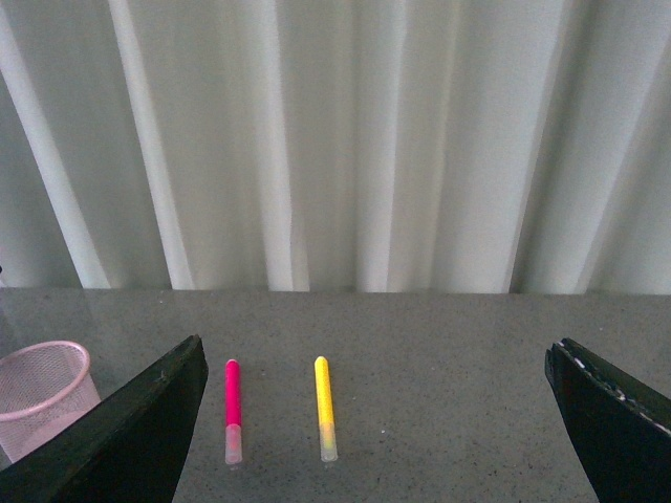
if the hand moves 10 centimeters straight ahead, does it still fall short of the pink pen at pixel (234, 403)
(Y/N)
Y

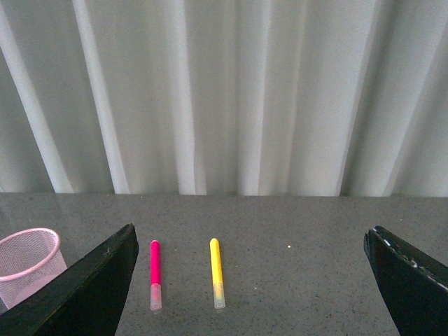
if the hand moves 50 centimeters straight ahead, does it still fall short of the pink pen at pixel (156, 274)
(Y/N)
N

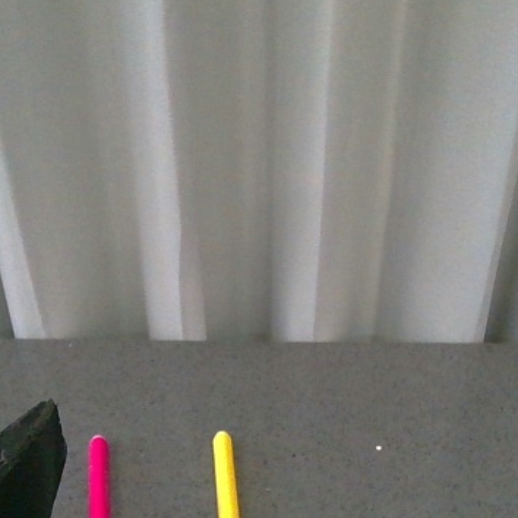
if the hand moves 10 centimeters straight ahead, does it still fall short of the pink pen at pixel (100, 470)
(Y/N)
Y

